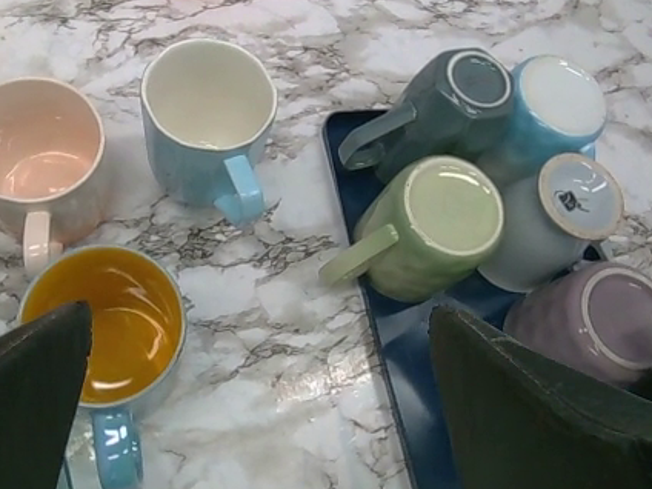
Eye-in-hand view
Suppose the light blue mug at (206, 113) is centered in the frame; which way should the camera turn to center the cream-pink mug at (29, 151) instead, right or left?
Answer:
left
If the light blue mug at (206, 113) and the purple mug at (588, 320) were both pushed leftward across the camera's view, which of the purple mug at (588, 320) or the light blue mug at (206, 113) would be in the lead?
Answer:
the light blue mug
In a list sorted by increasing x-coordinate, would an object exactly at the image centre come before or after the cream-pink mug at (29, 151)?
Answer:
after
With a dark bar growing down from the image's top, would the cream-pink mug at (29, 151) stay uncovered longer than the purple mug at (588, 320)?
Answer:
no
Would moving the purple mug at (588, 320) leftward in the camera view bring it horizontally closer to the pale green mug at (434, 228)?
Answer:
yes
